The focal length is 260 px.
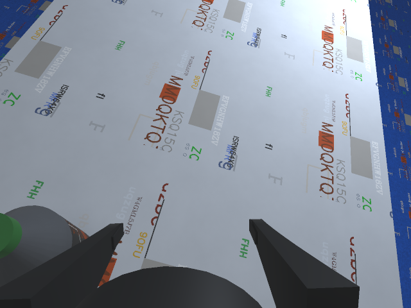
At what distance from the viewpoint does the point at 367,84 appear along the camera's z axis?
1.862ft

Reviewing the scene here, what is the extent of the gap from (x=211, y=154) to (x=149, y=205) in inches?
5.07

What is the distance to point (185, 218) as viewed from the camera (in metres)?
0.371

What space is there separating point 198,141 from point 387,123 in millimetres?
1466

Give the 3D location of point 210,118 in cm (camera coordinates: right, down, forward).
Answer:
(0.7, -6.2, 45.5)

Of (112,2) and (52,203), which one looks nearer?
(52,203)

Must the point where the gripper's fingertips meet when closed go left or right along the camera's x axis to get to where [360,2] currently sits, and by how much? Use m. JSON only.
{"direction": "right", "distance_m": 0.442}

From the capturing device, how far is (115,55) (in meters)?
0.480

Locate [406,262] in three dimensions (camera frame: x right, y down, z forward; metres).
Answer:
(0.866, 0.468, 1.109)

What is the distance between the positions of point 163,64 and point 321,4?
48.1cm

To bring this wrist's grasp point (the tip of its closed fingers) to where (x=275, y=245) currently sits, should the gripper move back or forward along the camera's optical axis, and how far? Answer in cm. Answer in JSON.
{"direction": "back", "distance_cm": 4.9}

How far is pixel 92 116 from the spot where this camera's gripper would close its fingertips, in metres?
0.325

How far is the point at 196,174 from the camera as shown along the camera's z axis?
40.4 centimetres

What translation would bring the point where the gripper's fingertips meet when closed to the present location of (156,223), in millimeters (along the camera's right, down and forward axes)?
(-57, 52, 199)

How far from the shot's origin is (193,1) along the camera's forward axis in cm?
59.0

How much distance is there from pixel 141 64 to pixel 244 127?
225 mm

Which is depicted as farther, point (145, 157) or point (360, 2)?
point (360, 2)

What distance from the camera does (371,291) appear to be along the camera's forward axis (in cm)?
37.1

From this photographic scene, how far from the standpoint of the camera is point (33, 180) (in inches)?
14.09

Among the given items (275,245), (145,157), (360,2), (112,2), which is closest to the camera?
(275,245)

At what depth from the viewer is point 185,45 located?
0.524m

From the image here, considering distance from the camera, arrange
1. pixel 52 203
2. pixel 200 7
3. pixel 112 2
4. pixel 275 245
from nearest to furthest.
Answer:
pixel 275 245 < pixel 52 203 < pixel 112 2 < pixel 200 7

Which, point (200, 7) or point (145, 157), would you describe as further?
point (200, 7)

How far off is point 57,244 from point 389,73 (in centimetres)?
203.5

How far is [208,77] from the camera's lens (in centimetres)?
49.7

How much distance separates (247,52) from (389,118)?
133.6cm

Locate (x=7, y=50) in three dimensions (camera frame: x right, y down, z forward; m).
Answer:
(-0.945, -0.492, 1.230)
